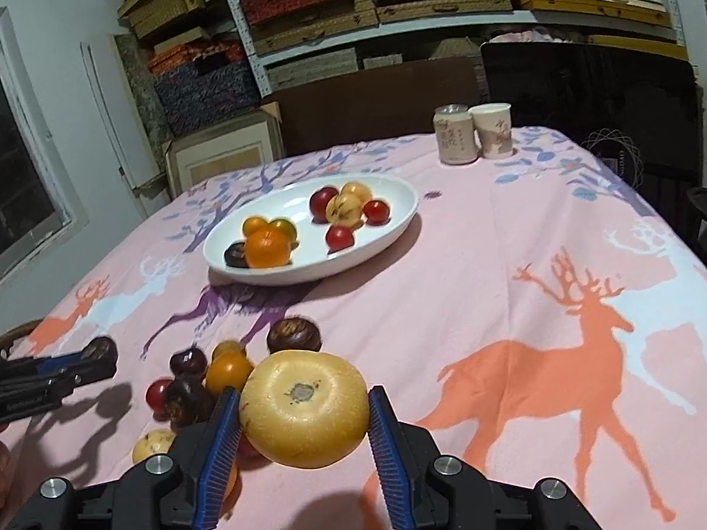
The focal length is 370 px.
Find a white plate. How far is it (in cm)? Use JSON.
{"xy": [310, 264], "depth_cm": 31.5}
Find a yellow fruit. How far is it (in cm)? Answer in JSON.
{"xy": [304, 403], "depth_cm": 11.1}
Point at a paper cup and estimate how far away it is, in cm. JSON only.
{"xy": [493, 118], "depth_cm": 46.1}
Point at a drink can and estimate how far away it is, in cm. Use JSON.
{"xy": [453, 121], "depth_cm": 48.0}
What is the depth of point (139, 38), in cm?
137.1
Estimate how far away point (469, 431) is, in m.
0.181
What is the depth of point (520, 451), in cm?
16.4
